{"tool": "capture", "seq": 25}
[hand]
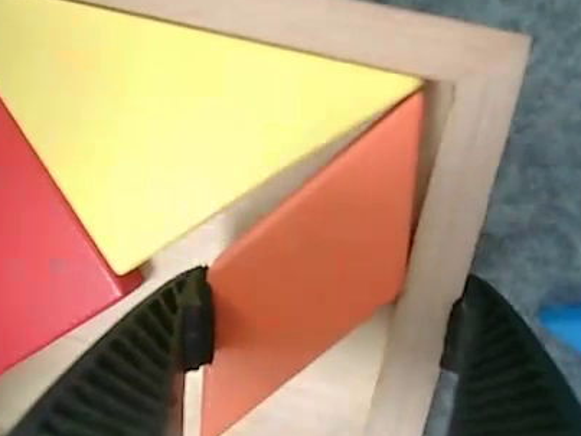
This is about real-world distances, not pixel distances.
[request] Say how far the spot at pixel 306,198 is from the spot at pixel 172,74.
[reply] I get 3.4 centimetres.
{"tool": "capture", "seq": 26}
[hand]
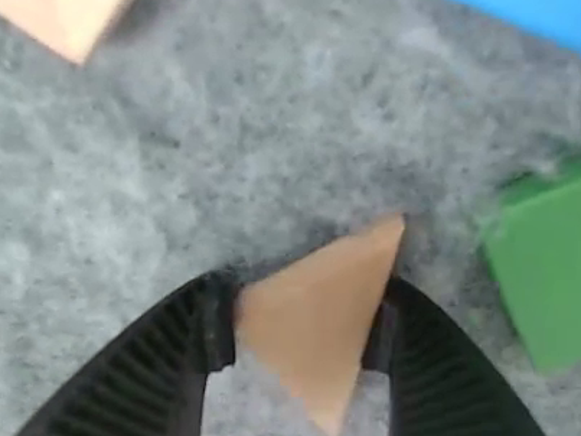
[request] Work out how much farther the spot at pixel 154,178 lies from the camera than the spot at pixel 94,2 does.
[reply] Around 2.2 centimetres, I think.
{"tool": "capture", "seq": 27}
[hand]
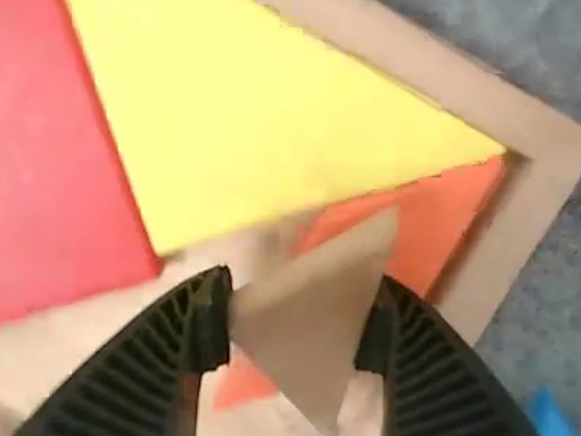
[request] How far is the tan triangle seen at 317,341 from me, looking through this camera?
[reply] Roughly 11.4 centimetres.
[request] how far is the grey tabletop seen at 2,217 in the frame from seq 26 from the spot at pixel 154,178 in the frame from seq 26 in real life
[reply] Approximately 2.8 centimetres.
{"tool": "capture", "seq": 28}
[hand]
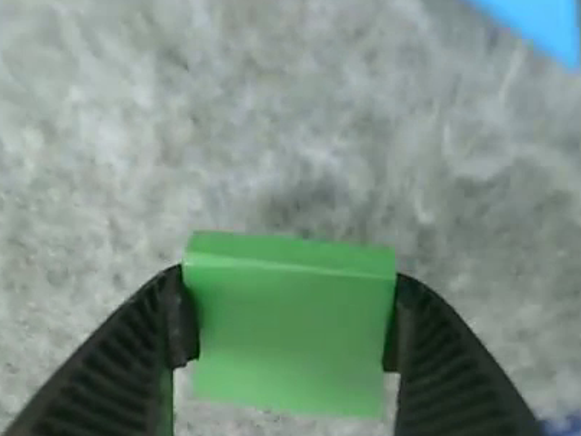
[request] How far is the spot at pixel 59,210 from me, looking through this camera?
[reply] Somewhere near 14.5 centimetres.
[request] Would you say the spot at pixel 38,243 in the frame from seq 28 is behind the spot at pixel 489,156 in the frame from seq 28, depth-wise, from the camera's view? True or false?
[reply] True
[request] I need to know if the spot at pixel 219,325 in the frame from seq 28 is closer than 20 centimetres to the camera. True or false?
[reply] True
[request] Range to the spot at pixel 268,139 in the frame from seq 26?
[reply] The camera is 10.5 centimetres from the spot at pixel 268,139 in the frame from seq 26.
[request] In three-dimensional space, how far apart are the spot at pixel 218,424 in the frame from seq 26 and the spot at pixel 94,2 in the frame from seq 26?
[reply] 8.6 centimetres or so.
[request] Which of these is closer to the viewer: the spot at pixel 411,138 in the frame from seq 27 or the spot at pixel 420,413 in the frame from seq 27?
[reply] It's the spot at pixel 420,413 in the frame from seq 27.
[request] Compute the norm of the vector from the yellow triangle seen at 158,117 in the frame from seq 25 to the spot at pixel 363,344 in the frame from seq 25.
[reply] Around 6.3 centimetres, point to point.
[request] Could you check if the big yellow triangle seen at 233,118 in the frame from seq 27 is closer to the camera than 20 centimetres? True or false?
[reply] True
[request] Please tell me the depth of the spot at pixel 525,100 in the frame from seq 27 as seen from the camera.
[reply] About 11.6 centimetres.
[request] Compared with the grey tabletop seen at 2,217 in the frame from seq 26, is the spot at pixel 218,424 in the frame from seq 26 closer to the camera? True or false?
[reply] False
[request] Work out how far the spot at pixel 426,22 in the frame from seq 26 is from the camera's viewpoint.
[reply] Its depth is about 9.4 centimetres.
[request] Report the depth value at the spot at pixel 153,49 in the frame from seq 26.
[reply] Maybe 9.9 centimetres.
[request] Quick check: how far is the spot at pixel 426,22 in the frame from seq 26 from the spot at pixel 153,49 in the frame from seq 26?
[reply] I get 4.1 centimetres.
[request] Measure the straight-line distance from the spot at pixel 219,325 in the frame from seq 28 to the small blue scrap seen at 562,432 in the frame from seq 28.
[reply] Looks like 9.4 centimetres.
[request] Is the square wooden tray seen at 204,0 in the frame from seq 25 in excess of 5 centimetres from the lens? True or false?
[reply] True
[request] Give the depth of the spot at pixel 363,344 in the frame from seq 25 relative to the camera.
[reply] Maybe 13.8 centimetres.
